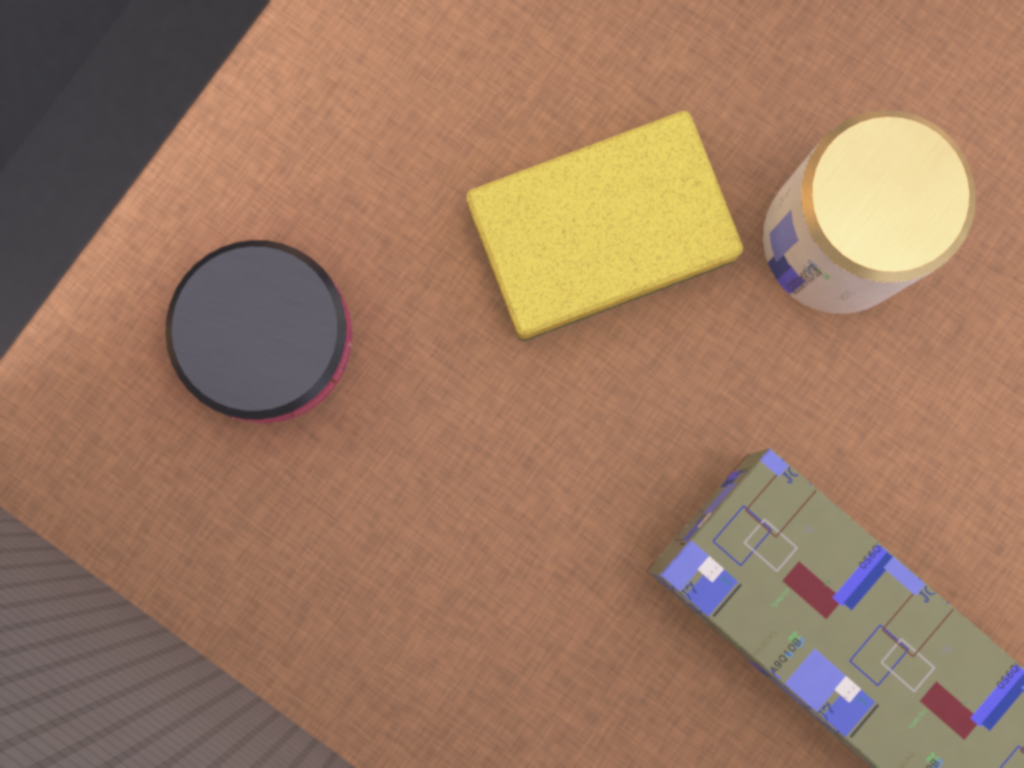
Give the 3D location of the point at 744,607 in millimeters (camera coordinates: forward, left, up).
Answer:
(692, -101, -98)

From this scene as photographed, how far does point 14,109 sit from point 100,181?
0.104 meters

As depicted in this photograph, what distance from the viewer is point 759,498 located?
0.696m

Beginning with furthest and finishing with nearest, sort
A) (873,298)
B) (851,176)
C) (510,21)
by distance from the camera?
1. (510,21)
2. (873,298)
3. (851,176)

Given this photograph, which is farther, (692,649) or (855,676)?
(692,649)

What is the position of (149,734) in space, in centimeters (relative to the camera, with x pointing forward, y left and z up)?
(57.0, 13.0, -12.6)

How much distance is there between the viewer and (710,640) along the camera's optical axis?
2.496ft

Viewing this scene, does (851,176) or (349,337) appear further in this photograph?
(349,337)

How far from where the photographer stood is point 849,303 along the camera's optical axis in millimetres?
735

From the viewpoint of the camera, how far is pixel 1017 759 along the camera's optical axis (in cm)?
68.6

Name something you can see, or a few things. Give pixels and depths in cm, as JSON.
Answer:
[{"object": "sponge", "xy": [604, 225], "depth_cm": 75.1}]

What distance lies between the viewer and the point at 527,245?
75.0 centimetres

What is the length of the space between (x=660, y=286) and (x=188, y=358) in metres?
0.225

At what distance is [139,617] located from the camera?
0.743m

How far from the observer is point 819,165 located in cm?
66.9

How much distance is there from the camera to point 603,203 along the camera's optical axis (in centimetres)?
75.2

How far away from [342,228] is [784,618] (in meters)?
0.283

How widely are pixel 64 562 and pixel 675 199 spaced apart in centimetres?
33.5
